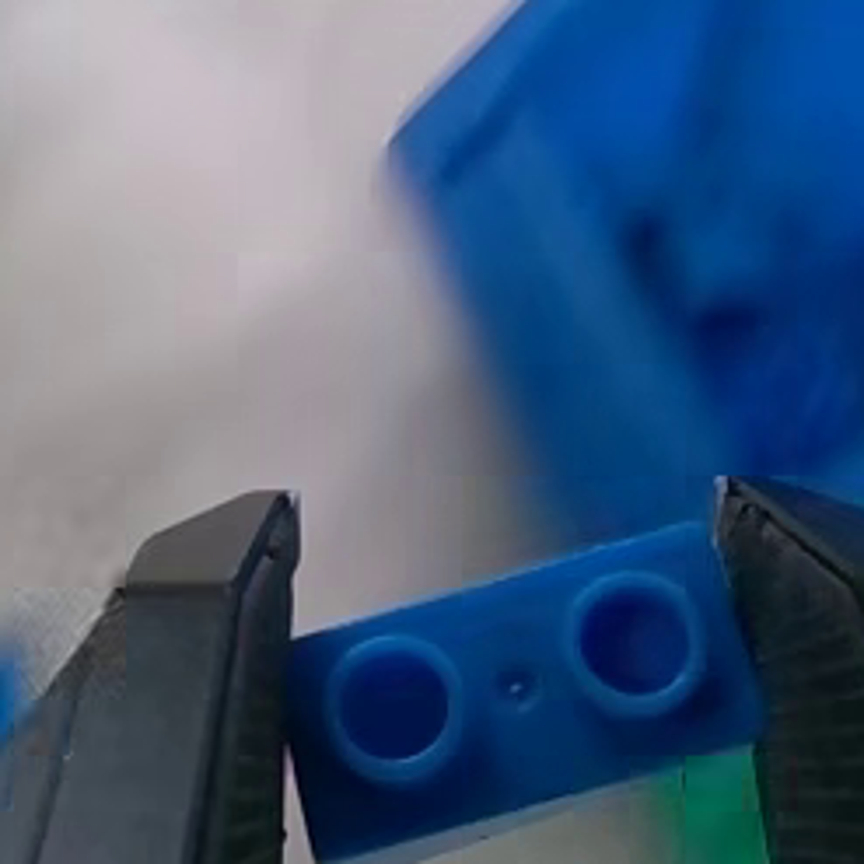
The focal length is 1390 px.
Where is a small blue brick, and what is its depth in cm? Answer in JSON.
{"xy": [449, 718], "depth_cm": 9.0}
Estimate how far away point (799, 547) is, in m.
0.085
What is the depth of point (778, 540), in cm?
8.9
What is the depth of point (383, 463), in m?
0.238
